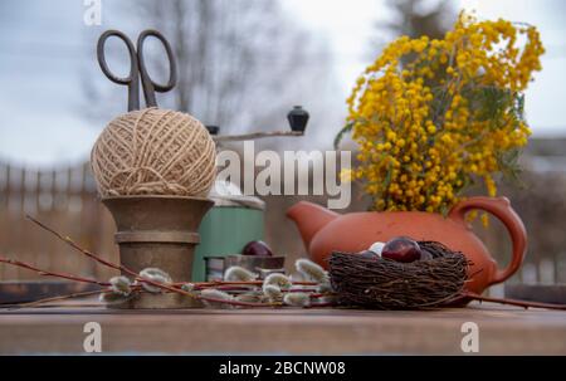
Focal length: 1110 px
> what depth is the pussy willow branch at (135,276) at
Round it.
84 centimeters
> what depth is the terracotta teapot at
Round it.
99 centimeters
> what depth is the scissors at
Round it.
98 centimeters
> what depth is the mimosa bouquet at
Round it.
110 centimeters
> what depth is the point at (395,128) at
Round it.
103 centimeters
